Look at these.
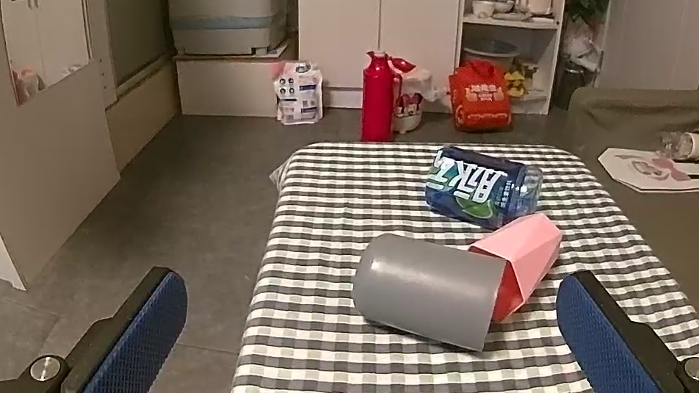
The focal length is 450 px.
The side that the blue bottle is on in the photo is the right.
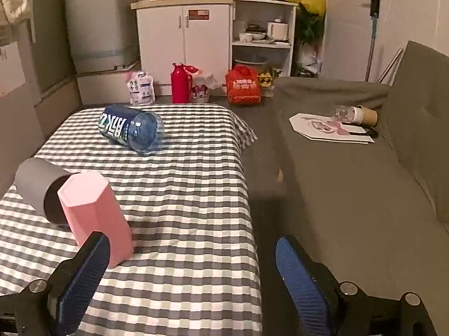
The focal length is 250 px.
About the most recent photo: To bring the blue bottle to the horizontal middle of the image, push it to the right.
